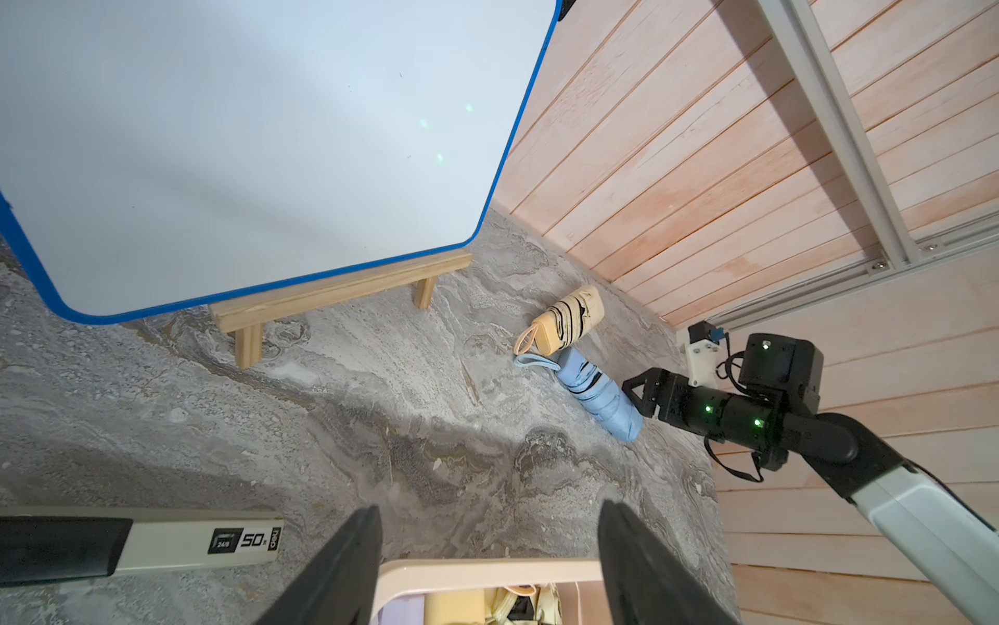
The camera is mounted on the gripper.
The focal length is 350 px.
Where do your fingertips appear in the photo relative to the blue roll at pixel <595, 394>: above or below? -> below
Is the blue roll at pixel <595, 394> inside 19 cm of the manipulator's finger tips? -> nope
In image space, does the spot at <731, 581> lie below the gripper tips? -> yep
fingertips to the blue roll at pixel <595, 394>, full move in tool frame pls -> 14.6 cm right, 21.8 cm down and 32.7 cm forward
